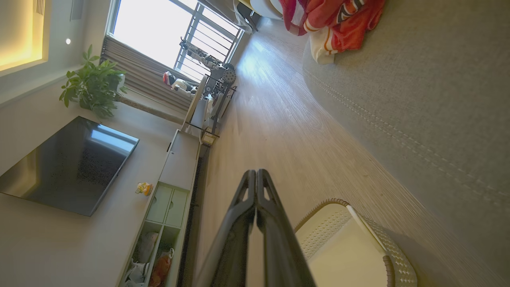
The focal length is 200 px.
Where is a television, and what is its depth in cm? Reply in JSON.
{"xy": [62, 176], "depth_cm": 181.9}
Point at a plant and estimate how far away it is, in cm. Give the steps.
Position in the image: (91, 86)
Edge pixels: (67, 71), (117, 89)
Apparent size = √((117 - 67)² + (89 - 71)²) = 53 px
Physical size ≈ 75.1 cm
Depth = focal length × physical size / apparent size = 200 × 75.1 / 53 = 283.4 cm
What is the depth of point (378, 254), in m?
0.396
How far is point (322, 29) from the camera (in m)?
0.358
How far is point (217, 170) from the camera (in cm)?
197.2
